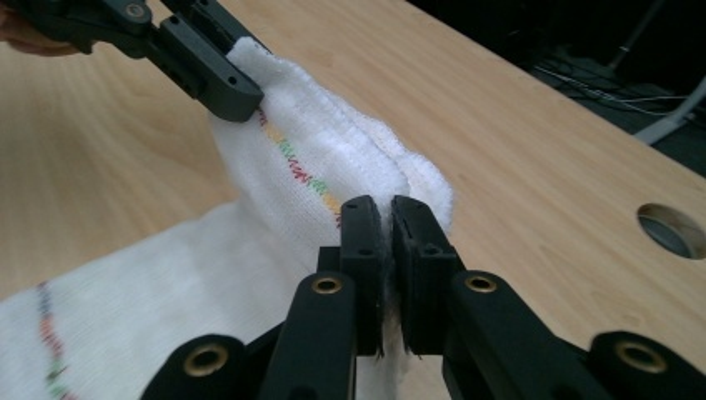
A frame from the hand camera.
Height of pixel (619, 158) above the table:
0in
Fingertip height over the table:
4in
